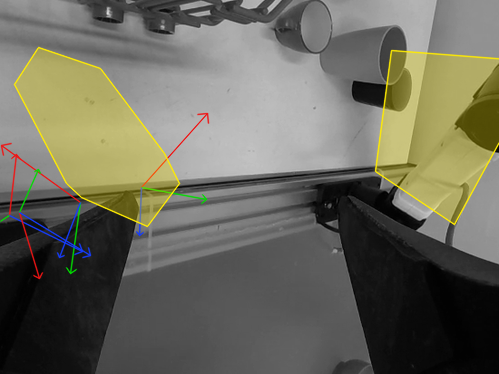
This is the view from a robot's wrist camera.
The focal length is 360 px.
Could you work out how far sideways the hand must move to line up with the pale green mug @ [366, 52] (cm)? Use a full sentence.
To be in line with the pale green mug @ [366, 52], the fingertips should slide 15.7cm to the right.
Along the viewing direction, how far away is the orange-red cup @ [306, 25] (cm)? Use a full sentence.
Looking through the camera, the orange-red cup @ [306, 25] is about 42.9cm away.
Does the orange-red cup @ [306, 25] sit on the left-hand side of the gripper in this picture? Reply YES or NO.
NO
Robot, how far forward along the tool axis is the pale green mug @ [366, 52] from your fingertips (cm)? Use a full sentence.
The fingertips would come level with the pale green mug @ [366, 52] after a forward move of 33.0cm.
